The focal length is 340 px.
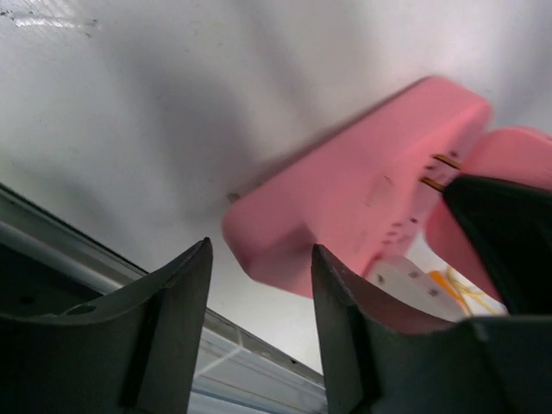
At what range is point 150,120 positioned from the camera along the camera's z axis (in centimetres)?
14.0

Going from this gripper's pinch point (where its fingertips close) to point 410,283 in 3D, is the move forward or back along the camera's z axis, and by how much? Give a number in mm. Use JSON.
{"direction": "forward", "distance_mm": 29}

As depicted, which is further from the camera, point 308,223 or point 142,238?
point 142,238

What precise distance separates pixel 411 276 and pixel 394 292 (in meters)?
0.01

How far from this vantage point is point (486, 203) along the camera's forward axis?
0.14 meters

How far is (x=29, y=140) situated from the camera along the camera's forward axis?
13.0 cm

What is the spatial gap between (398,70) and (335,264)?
10.3 cm

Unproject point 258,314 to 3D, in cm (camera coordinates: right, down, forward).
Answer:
(-1.3, 8.0, 25.7)

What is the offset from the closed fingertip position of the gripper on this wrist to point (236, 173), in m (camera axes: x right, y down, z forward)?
(-0.013, -0.035, 0.020)

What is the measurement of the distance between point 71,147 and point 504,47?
21.0cm

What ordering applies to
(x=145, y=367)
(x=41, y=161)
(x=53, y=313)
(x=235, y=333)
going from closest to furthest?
(x=145, y=367), (x=41, y=161), (x=53, y=313), (x=235, y=333)

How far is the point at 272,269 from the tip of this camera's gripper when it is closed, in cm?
1.0

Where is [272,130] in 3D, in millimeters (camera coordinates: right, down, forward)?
(-1, -37, 160)

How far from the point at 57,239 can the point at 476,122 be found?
20.4 cm

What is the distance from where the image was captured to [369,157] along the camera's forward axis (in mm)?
144

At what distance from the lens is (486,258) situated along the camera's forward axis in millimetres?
138

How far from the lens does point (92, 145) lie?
0.14m

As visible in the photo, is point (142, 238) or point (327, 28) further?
point (142, 238)

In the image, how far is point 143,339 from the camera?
7.3 cm

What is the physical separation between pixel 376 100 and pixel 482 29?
2.30 inches

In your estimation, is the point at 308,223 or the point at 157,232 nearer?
the point at 308,223

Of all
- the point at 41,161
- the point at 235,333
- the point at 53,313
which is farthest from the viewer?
the point at 235,333

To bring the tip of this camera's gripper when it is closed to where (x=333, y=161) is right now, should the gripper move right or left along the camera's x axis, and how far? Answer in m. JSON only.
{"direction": "right", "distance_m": 0.032}

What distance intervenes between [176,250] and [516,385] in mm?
178

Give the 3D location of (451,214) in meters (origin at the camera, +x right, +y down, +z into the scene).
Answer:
(0.079, 0.002, 0.150)

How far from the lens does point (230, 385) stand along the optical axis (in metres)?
0.31

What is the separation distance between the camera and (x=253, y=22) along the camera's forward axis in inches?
5.03
